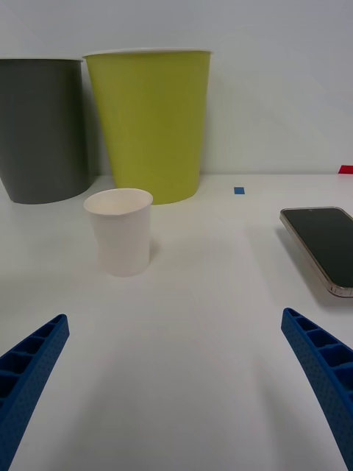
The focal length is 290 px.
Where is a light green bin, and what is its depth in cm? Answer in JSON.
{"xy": [151, 121], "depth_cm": 43.0}
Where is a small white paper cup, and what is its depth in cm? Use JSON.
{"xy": [121, 232], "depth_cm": 28.8}
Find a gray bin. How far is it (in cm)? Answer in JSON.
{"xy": [40, 133], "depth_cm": 46.5}
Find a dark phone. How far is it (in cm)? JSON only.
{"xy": [323, 246], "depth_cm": 29.5}
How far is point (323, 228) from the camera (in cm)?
33.0
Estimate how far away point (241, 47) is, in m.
0.513
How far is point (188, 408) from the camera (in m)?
0.194
